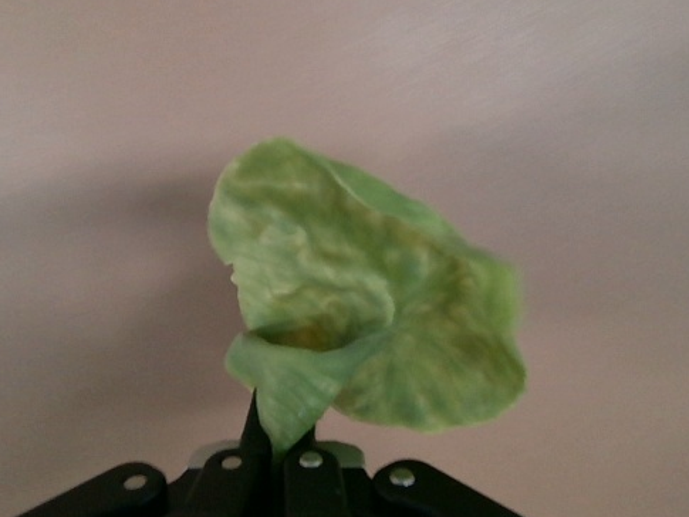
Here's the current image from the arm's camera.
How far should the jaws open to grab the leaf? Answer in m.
roughly 0.077 m
